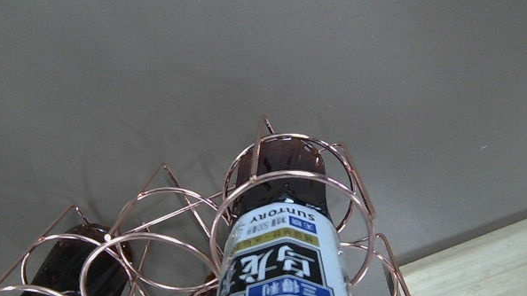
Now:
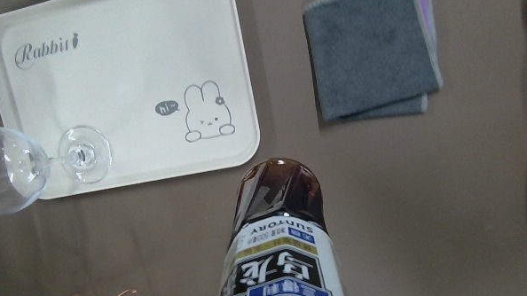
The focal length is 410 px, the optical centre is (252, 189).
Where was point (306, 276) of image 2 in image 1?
moved
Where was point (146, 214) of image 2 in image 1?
[50, 0]
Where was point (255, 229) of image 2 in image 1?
moved
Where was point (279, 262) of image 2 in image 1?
moved
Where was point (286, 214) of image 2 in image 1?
moved
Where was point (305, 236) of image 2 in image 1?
moved
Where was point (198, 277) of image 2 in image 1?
[168, 90]
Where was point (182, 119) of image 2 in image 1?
out of view
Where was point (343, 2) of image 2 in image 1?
out of view
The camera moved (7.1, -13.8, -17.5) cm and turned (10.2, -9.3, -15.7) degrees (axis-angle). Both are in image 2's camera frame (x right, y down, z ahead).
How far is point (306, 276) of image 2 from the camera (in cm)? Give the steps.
In image 1: it moved, so can't triangulate
Depth by eye ~ 16.5 cm
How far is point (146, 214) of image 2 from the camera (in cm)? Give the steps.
In image 1: (50, 0)
Lens distortion: small
With the camera's turn undone = (50, 0) rotated by (-10.2, 9.3, 15.7) degrees = (178, 57)
Shift in y = 57 - 214 = -157 px
Pixels from centre = 57 - 189 = -132 px
Depth = (focal length * move down - pixels from centre * move ahead) / shift = (410 * (-13.8) - (-132) * (-17.5)) / (-157) = (-5658 - 2310) / (-157) = -7968 / (-157) = 50.8 cm
